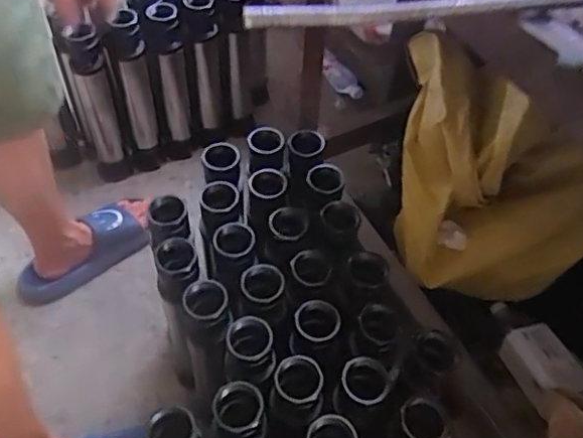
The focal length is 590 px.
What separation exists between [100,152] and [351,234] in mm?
682

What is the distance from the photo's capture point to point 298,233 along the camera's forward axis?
80.2 cm

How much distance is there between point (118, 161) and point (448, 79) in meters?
0.730

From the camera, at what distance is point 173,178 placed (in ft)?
4.279

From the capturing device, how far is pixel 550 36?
0.481 meters

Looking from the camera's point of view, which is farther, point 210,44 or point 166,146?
point 166,146

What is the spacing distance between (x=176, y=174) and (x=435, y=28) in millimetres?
627

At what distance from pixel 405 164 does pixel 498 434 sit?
452mm

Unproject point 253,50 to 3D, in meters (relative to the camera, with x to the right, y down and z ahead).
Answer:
(-0.086, -0.379, 1.315)

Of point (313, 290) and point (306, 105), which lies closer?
point (313, 290)

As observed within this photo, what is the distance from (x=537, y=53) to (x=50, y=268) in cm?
91.9

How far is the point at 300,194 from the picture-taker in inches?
36.00

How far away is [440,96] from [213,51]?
19.07 inches

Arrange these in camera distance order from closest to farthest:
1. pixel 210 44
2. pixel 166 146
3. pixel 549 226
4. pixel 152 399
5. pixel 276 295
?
pixel 276 295 < pixel 549 226 < pixel 152 399 < pixel 210 44 < pixel 166 146

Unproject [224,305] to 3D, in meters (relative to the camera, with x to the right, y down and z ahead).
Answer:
(-0.083, 0.106, 0.738)

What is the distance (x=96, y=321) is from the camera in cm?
112.1

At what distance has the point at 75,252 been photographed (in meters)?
1.121

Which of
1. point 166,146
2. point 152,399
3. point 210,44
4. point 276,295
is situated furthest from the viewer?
point 166,146

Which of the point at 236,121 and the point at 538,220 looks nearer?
the point at 538,220

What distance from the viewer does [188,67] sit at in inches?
47.48

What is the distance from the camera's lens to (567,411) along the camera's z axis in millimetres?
808

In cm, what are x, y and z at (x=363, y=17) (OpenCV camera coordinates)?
(5.9, -16.4, 47.0)

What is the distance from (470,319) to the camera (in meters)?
1.069
